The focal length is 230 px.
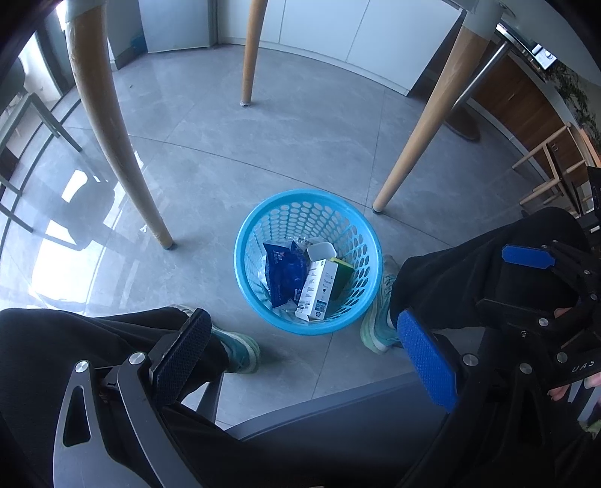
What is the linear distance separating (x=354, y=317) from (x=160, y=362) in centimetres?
36.3

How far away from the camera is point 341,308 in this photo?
0.457 metres

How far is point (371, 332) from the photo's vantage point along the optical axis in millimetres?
553

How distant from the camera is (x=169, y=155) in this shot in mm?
684

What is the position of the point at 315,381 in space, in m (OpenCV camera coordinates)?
(0.034, 0.376, 0.572)

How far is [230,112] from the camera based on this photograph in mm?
777

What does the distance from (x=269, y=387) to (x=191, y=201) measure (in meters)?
0.600

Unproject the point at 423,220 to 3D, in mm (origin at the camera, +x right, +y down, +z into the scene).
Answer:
(451, -104, 781)

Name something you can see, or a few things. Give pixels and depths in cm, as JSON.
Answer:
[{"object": "green-yellow sponge", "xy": [344, 276], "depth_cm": 50.7}, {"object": "white carton", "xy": [317, 289], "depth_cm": 43.9}, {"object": "small white cup", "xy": [320, 252], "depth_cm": 54.7}, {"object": "blue perforated trash basket", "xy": [263, 225], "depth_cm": 46.0}, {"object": "dark blue packet", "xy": [284, 272], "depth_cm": 49.6}]

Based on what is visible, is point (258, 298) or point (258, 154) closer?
point (258, 298)

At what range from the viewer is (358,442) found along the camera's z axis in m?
0.154

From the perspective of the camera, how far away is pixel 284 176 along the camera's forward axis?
2.395 ft

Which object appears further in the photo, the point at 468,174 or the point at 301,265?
the point at 468,174

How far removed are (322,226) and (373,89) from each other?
3.173 feet

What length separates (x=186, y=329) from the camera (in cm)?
8.8

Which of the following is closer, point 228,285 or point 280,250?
point 280,250

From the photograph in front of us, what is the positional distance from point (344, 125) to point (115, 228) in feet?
3.110

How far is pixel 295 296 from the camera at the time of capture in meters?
0.503
